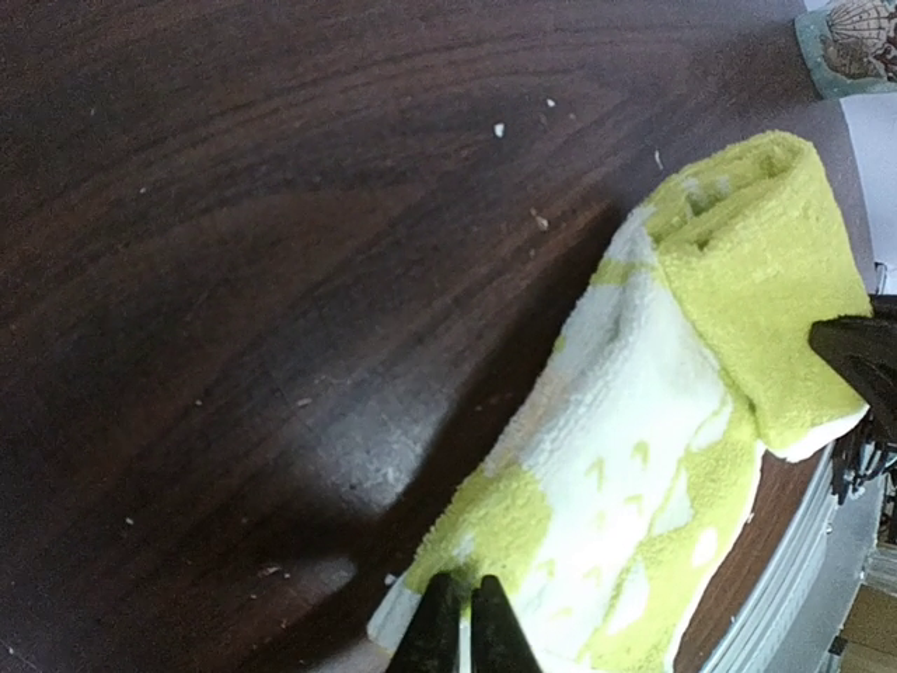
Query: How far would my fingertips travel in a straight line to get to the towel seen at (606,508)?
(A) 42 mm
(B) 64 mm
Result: A
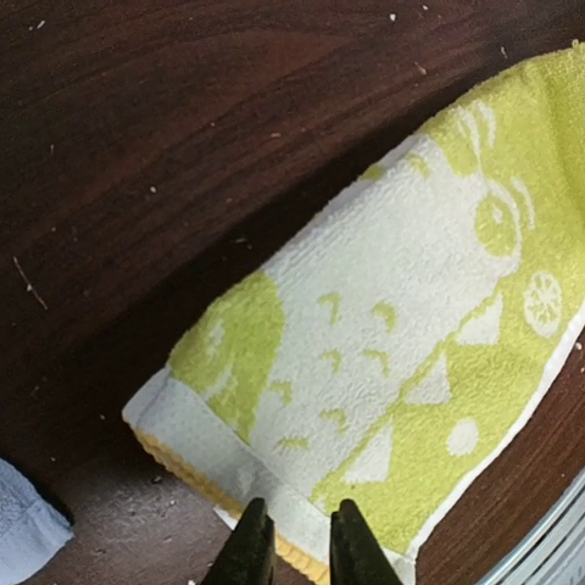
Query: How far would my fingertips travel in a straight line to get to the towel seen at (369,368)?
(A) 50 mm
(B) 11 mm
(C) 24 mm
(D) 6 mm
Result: A
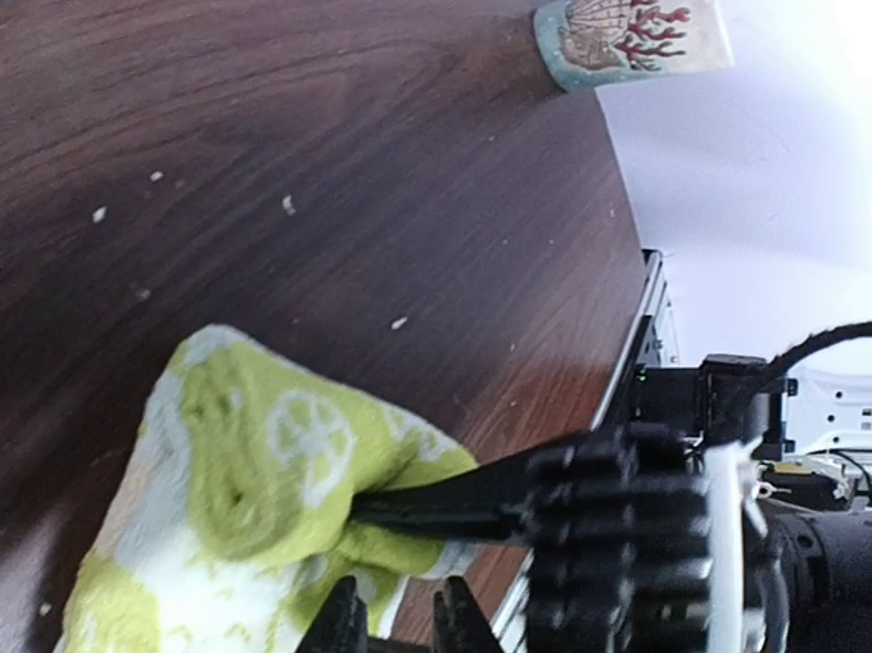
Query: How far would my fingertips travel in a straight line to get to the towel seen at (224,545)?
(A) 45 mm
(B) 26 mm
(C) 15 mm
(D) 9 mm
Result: A
